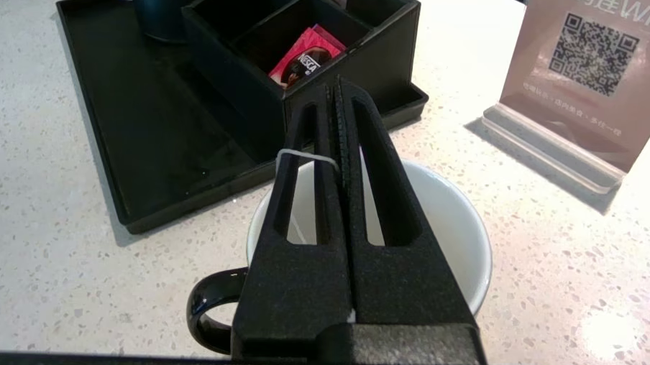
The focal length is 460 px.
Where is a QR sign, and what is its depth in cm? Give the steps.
Position in the image: (595, 50)
Edges: (582, 85), (603, 26)
Apparent size = sqrt((603 - 582)^2 + (85 - 26)^2) = 63 px
Physical size ≈ 4.1 cm
Distance = focal length * physical size / apparent size = 460 * 4.1 / 63 = 29.9 cm
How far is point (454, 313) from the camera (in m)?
0.07
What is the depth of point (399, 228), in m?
0.09
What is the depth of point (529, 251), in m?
0.27
